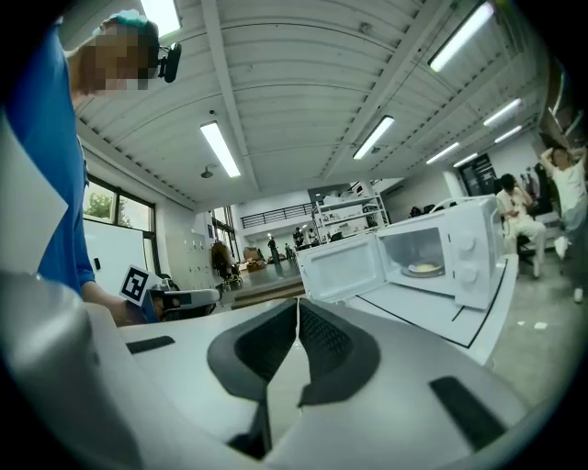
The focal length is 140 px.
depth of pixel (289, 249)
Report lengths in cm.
about 405.5 centimetres
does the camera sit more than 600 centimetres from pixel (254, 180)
no
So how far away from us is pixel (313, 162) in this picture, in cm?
about 304.8 centimetres
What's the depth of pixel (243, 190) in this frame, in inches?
about 133.3 inches
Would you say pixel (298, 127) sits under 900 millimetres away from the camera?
no
